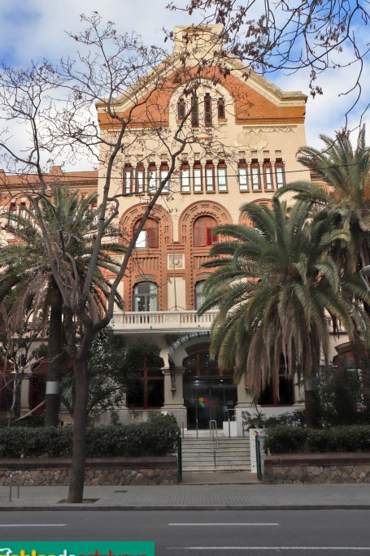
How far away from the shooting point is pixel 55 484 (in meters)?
18.9

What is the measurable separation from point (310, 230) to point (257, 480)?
878cm

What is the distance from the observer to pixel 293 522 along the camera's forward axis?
35.5 feet

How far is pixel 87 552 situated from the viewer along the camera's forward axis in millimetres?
7276

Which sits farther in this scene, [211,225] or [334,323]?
[211,225]

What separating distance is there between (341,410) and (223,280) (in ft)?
21.2

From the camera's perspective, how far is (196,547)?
8.12 m

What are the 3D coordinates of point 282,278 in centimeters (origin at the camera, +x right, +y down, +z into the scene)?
(351, 1, 2092)

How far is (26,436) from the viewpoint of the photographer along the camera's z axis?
19.5m

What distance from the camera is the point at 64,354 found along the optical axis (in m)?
27.1

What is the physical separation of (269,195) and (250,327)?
14.6 metres

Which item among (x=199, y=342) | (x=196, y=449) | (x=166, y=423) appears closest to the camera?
(x=166, y=423)

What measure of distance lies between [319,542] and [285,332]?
35.9 ft

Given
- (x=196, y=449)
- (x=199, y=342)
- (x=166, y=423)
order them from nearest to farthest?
1. (x=166, y=423)
2. (x=196, y=449)
3. (x=199, y=342)

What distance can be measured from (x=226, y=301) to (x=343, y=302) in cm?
447

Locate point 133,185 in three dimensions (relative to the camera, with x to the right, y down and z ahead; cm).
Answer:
(-293, -528, 3303)

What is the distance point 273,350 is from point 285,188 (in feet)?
21.0

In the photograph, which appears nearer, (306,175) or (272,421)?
(272,421)

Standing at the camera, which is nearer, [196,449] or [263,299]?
[263,299]

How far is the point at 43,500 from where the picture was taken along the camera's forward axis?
15.4 metres

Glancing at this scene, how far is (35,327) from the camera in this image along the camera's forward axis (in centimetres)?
2670

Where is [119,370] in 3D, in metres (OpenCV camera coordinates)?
(-2.94, 4.12, 25.98)

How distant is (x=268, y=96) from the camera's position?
3552cm
